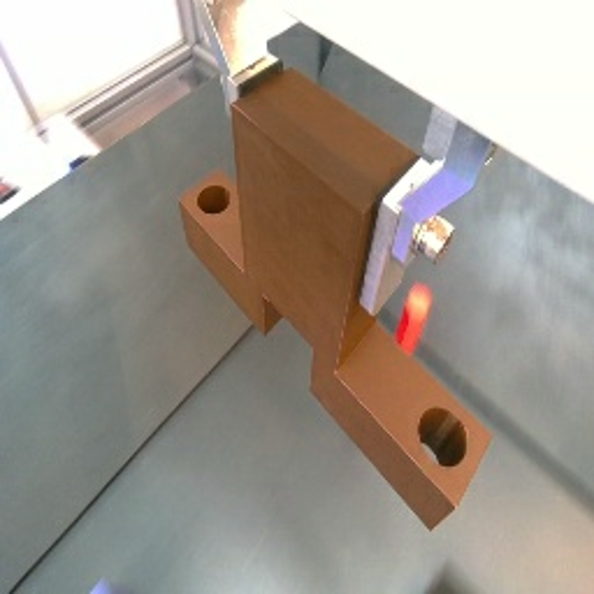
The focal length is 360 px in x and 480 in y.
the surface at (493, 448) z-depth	38.0cm
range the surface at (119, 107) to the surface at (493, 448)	76.6cm
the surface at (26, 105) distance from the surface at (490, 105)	78.9cm
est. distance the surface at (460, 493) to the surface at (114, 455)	33.5cm
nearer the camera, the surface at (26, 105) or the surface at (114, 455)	the surface at (114, 455)
